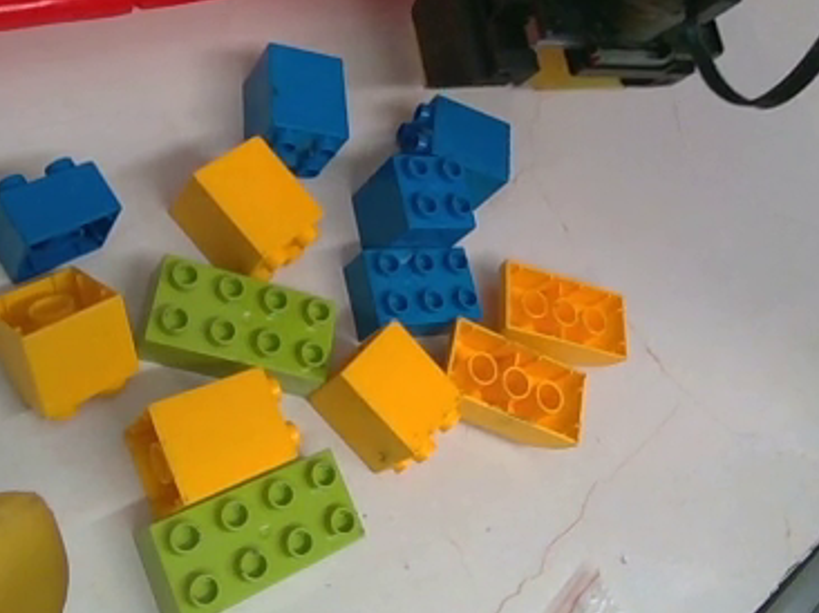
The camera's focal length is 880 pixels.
Is the blue brick at (52, 220)'s center x pixel coordinate greater than the green lego at (211, 555)'s? no
Moving the green lego at (211, 555) the greatest distance sideways to touch a side border, which border, left or right, would it touch? right
